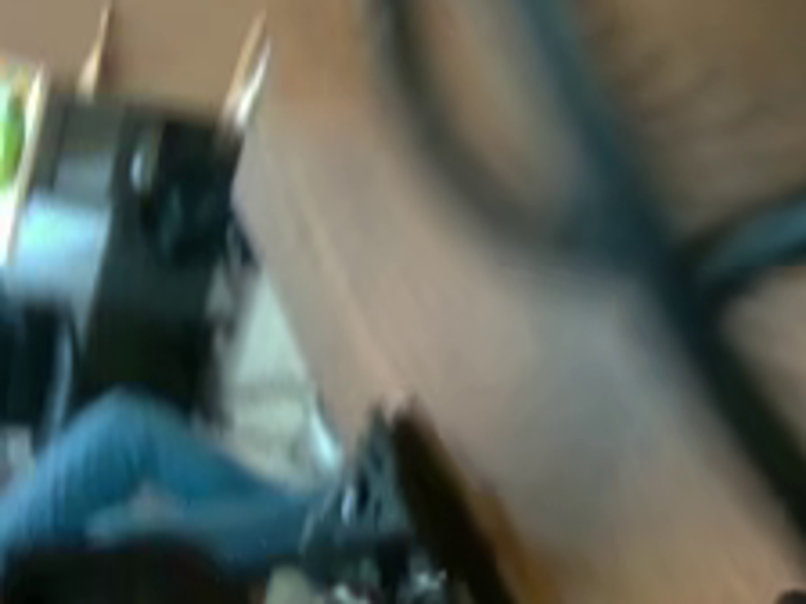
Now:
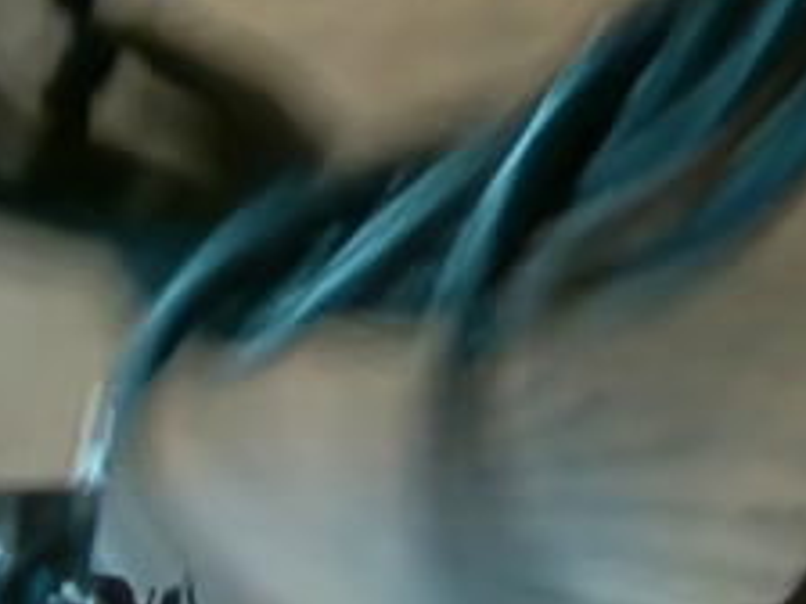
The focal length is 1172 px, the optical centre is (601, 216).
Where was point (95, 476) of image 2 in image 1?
[244, 108]
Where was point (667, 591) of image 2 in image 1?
out of view
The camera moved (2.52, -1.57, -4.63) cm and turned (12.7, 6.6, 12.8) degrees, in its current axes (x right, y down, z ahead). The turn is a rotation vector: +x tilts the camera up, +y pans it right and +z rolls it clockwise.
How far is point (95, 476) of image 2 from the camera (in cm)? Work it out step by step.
In image 1: (244, 108)
Lens distortion: small
Without the rotation = (244, 108) rotated by (-12.7, -6.6, -12.8) degrees = (99, 471)
Shift in y = 471 - 476 = -5 px, too small to triangulate
Estimated depth ≈ 86.6 cm
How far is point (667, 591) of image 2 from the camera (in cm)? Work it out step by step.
In image 1: out of view, so can't triangulate
Estimated depth ≈ 33.3 cm
